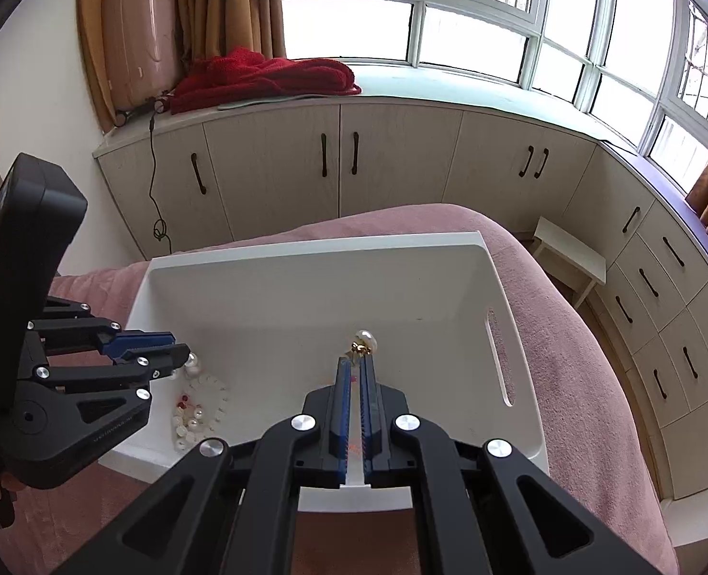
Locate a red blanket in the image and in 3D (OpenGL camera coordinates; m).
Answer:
[266, 79], at (-0.220, 0.520, -0.577)

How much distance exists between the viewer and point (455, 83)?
868 millimetres

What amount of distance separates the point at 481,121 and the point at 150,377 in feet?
3.082

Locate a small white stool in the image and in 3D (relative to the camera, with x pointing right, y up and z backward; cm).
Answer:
(570, 254), at (80.9, 12.6, -87.9)

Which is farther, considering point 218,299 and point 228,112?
point 228,112

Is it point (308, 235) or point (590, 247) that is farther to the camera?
point (590, 247)

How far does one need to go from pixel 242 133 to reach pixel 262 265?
1.967ft

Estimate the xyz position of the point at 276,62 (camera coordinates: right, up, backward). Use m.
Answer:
(-0.235, 0.678, -0.673)

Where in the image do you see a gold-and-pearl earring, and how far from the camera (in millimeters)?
(364, 343), 131 millimeters

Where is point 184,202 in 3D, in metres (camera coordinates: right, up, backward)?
(-0.501, 0.251, -0.738)

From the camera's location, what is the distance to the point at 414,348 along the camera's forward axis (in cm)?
26.9

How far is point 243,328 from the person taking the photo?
0.927 ft

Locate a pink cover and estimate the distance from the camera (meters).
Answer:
(572,354), 0.237 meters

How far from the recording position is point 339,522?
0.178 m

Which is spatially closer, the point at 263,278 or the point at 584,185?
the point at 263,278

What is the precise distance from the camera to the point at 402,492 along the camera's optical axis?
0.384 feet

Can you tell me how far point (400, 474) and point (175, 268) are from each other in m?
0.230

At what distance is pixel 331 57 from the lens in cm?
100.1

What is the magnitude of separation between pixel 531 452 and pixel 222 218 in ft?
2.991

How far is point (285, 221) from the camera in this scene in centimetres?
88.8

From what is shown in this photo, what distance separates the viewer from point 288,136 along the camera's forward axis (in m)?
0.675

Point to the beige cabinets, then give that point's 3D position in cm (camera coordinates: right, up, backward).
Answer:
(338, 163), at (-4.4, 34.6, -76.9)
